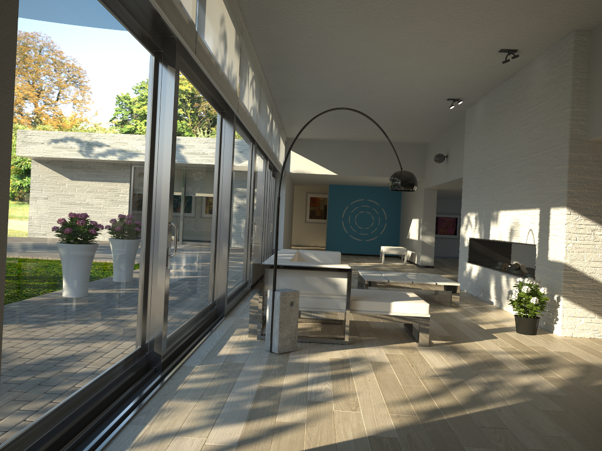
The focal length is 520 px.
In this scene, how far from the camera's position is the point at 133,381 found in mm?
3180

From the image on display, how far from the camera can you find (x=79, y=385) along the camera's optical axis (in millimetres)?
2523

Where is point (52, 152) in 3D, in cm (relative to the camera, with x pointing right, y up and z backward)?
(-103, 27, -216)

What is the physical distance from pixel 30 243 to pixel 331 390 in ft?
6.37

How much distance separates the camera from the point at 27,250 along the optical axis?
2018 mm

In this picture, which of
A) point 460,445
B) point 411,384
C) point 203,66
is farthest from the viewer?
point 203,66

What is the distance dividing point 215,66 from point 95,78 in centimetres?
172

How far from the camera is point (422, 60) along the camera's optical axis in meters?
6.37

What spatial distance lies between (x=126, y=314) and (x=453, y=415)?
6.45 feet

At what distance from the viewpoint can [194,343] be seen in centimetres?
416

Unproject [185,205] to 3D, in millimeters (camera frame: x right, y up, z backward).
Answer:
(-896, 105, -4042)

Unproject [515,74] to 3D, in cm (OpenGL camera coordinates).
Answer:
(275, 185, -670)

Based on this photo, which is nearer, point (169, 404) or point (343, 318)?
point (169, 404)

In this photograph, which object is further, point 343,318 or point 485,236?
point 485,236

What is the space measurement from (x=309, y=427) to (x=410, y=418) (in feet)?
1.86

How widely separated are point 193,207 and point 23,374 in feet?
7.80

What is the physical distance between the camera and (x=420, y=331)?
4448 mm

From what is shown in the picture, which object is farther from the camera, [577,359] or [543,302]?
[543,302]

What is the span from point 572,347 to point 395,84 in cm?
432

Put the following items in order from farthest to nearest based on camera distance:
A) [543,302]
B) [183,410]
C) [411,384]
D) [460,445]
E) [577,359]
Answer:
[543,302]
[577,359]
[411,384]
[183,410]
[460,445]

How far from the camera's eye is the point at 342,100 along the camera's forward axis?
28.4ft

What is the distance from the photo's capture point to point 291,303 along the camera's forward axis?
4.09 metres

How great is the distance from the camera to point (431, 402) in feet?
10.0
